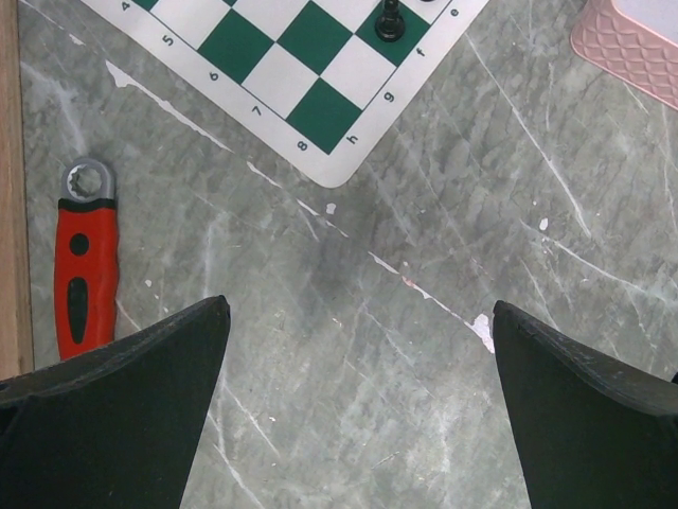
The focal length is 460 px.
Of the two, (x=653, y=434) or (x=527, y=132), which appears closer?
(x=653, y=434)

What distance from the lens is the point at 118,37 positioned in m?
0.31

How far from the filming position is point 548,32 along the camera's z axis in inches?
11.78

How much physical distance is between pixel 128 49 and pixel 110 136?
0.192 ft

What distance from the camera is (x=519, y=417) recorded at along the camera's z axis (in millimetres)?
117

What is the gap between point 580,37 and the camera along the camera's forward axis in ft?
0.94

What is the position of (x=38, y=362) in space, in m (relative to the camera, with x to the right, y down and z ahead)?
(-0.193, 0.070, 0.310)

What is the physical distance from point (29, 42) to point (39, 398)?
33.0cm

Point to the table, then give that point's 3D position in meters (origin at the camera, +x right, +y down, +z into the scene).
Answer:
[407, 212], at (0.046, -0.028, 0.301)

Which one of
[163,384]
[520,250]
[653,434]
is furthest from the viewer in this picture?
[520,250]

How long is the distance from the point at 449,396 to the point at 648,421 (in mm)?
249

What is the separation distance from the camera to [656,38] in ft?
0.81

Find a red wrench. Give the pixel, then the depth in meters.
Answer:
[86, 260], 0.297 meters

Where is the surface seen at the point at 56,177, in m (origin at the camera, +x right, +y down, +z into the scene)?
(-0.184, -0.050, 0.314)

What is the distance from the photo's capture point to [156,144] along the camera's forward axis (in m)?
0.31

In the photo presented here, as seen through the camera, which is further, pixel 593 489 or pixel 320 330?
pixel 320 330

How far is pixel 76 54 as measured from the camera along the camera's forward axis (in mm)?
314

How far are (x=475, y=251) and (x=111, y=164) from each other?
246 millimetres

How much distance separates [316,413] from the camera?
0.30 metres
